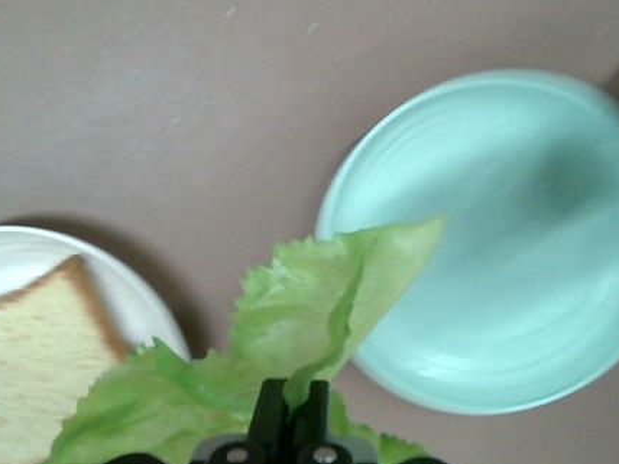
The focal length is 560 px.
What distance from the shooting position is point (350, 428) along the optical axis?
151mm

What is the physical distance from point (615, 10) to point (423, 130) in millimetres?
126

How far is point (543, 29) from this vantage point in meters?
0.30

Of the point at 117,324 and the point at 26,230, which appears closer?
the point at 26,230

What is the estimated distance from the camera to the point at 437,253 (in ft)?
1.09

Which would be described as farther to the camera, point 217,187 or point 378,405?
point 378,405

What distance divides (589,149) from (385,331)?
0.16m

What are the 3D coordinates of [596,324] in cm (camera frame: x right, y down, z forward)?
(17.2, 5.6, 32.9)

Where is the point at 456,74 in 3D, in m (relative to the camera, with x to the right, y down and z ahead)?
(0.084, -0.090, 0.312)

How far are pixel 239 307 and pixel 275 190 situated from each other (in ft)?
0.58

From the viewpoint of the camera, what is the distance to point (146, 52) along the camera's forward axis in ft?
1.05

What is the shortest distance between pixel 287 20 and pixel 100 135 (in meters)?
0.13

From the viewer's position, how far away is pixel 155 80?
0.33 meters

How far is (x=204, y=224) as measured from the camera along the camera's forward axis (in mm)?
345

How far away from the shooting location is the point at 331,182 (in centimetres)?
33.3

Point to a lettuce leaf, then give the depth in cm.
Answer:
(304, 317), 16.2 cm

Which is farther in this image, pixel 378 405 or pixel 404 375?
pixel 378 405

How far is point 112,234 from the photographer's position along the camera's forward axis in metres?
0.35
